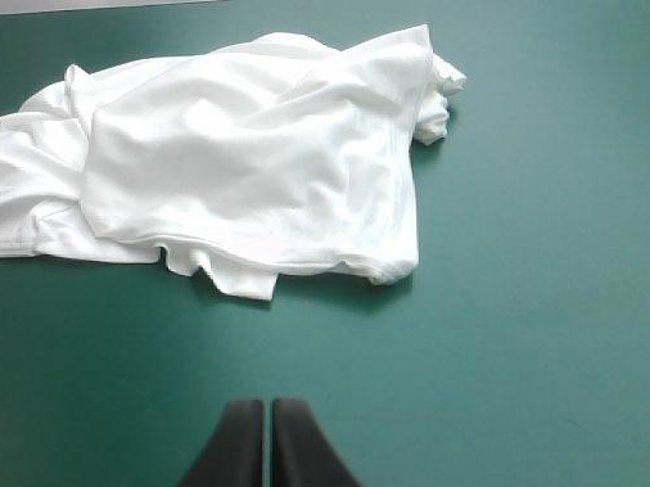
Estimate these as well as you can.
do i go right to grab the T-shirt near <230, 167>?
nope

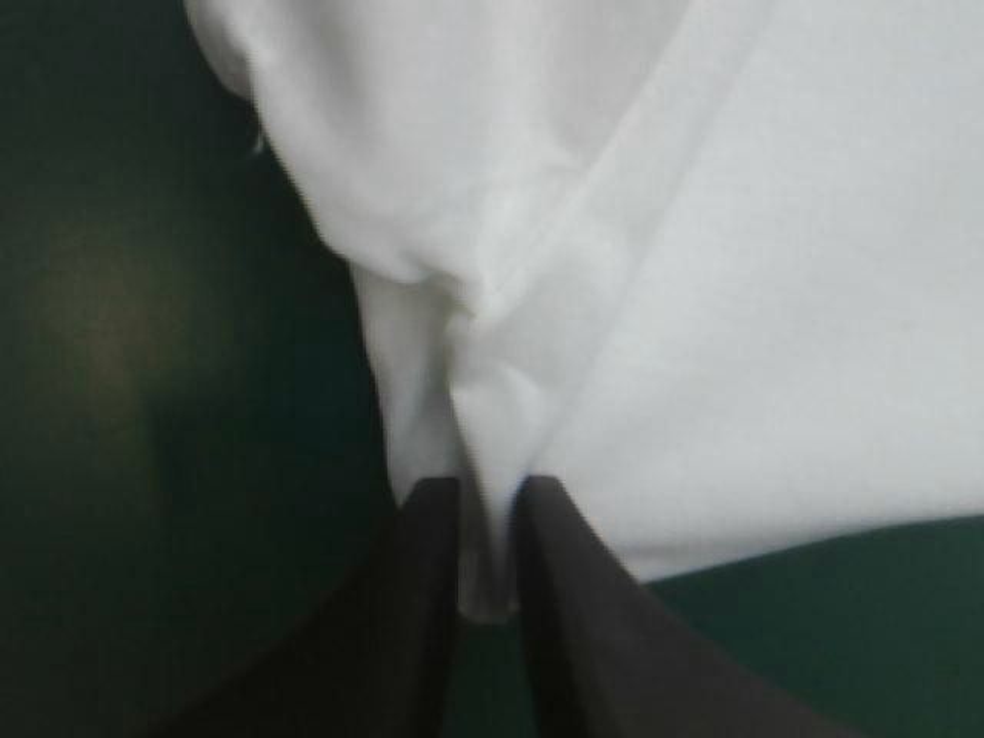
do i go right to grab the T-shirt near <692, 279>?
yep

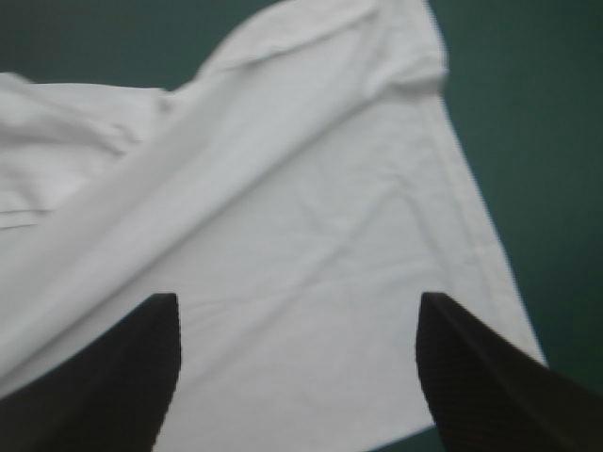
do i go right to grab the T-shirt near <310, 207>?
yep

